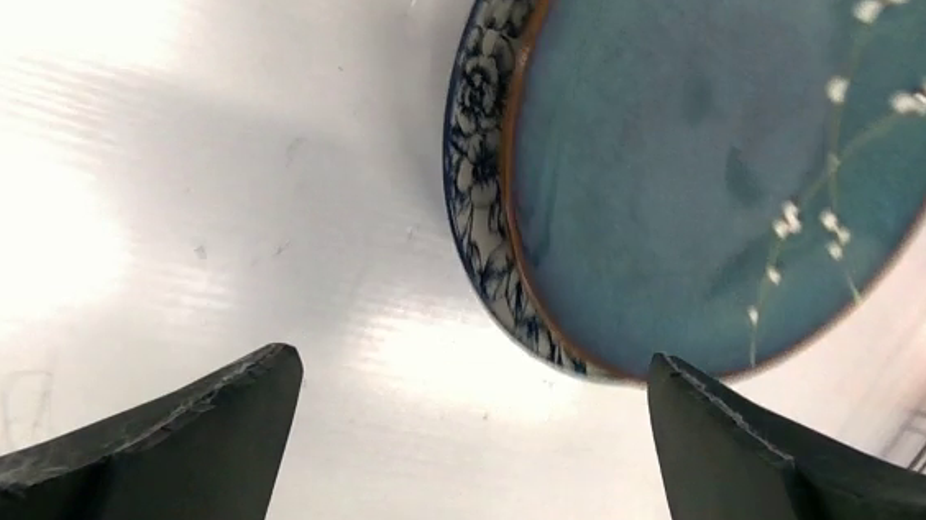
<question>Which way, and how far, should the hand shift sideways to be centered on the round dark-teal ceramic plate at (708,122), in millimeters?</question>
<answer>Right 85 millimeters.</answer>
<question>How far into the scene is the round dark-teal ceramic plate at (708,122), counting from the camera, in millimeters?</question>
<answer>243 millimeters.</answer>
